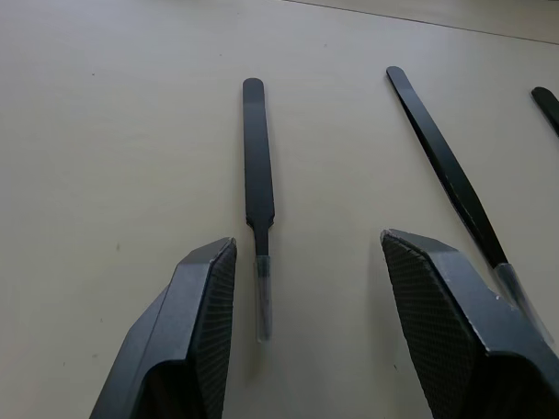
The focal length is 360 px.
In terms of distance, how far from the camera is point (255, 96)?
14.3 centimetres

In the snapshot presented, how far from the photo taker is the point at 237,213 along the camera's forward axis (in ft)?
0.36

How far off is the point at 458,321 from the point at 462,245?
5.9 centimetres

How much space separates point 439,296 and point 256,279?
48 mm

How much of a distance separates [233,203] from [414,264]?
57 mm

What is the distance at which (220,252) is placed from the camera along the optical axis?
0.08 metres

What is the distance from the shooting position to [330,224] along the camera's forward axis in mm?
111

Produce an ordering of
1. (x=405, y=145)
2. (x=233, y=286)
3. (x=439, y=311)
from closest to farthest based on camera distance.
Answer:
(x=439, y=311), (x=233, y=286), (x=405, y=145)

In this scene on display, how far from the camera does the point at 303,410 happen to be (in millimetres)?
79

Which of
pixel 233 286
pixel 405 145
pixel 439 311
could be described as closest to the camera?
pixel 439 311

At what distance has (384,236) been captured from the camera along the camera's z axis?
0.10m

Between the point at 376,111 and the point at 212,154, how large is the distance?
0.07m

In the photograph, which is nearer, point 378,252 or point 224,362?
point 224,362

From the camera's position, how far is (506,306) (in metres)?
0.06

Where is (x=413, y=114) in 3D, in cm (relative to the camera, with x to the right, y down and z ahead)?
(5.4, -3.8, 14.6)

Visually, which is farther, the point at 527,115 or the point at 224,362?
the point at 527,115

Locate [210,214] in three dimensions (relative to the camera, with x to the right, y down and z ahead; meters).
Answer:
(-0.021, 0.002, 0.110)

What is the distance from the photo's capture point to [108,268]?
0.10m

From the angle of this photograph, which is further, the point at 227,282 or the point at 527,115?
the point at 527,115

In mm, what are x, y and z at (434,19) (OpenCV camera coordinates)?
(86, -105, 200)

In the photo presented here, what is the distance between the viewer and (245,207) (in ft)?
0.36

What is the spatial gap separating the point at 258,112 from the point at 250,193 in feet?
0.13

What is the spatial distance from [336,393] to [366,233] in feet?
0.15
